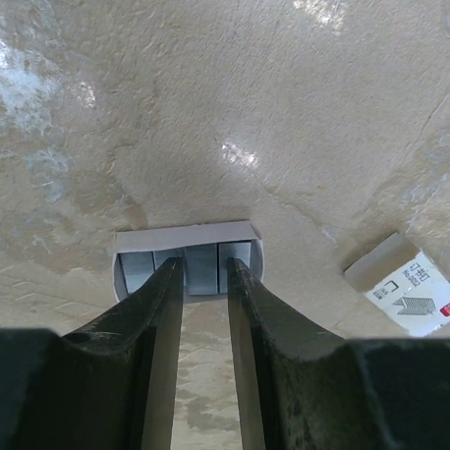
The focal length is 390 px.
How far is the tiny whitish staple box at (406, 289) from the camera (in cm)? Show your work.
Real span ≈ 3.0 cm
Opposite edges: (384, 312), (433, 263)
Span in pixels = √((433 − 384)² + (312 − 263)²) = 69 px
Distance = focal length × real span ÷ span in pixels = 390 × 3.0 ÷ 69 = 17.0 cm
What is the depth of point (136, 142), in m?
0.13
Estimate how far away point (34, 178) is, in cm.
13.6
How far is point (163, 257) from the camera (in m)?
0.15
